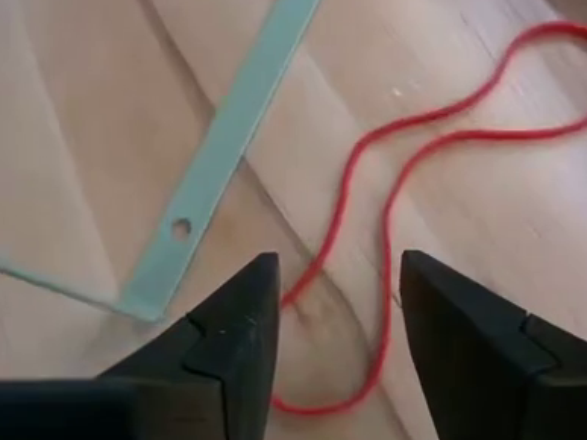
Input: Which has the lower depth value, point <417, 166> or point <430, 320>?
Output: point <430, 320>
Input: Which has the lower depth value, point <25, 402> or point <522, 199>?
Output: point <25, 402>
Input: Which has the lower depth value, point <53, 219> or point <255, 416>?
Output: point <255, 416>
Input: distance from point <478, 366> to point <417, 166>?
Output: 3.3 inches
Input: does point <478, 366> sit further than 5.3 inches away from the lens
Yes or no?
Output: no
